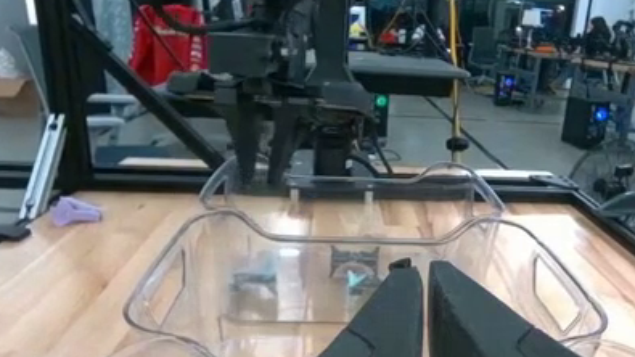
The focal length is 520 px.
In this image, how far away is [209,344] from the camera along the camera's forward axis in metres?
0.41

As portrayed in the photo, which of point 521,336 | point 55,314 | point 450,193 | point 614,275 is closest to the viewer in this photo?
point 521,336

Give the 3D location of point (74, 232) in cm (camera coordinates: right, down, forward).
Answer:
(-27.9, 6.3, 63.9)

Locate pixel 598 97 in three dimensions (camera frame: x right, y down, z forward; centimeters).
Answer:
(199.3, -57.9, 348.9)

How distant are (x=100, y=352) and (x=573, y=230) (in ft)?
1.84

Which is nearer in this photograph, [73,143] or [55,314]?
[55,314]

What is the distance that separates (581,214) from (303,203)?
0.40 metres

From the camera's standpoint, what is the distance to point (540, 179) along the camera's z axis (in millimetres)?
808

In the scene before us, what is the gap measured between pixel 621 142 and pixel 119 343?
358.2cm

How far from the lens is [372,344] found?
67 mm

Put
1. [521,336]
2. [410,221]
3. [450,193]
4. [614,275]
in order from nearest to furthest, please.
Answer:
[521,336], [614,275], [410,221], [450,193]

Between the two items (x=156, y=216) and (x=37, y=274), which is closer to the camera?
(x=37, y=274)

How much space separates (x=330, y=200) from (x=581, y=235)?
332 millimetres

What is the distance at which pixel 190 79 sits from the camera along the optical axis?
0.49 m

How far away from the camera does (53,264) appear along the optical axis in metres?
0.56

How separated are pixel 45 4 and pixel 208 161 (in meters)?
0.27

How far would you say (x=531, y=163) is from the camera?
3202 millimetres

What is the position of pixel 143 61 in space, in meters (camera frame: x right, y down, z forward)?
(-1.047, -0.711, 3.349)

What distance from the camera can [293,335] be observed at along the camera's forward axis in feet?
1.42

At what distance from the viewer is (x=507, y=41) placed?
15.220 feet

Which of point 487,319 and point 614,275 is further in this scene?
point 614,275

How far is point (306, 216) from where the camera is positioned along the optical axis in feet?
2.22

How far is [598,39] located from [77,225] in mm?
4346
